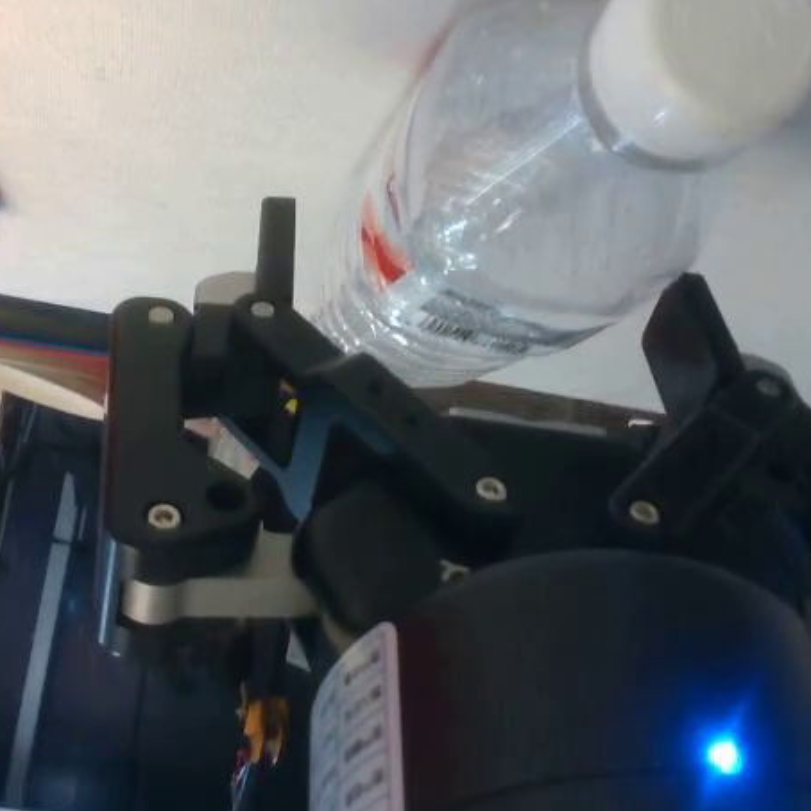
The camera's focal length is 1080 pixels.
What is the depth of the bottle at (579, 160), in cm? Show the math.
Real size ~ 6.5 cm
Edge pixels: (433, 61), (698, 242)
Size in pixels = sqrt((698 - 433)**2 + (242 - 61)**2) = 321 px
Distance from the camera = focal length * real size / size in pixels = 1080 * 6.5 / 321 = 21.9 cm
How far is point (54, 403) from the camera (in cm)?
142.9
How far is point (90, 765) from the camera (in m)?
4.314
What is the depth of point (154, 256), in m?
0.511
